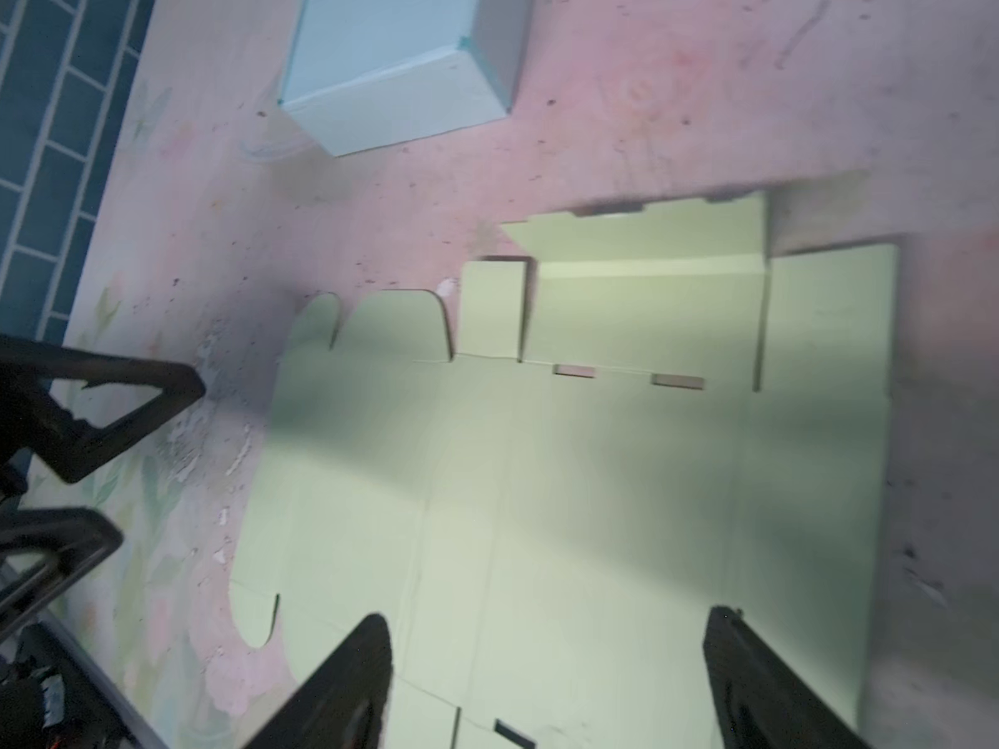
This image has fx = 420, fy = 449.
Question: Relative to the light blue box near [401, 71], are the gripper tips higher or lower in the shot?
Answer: lower

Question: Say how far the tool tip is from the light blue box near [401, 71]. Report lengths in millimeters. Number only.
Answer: 251

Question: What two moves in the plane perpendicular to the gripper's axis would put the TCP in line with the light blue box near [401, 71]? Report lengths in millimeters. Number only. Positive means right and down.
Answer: [-70, -128]

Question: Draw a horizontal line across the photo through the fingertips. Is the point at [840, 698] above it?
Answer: no

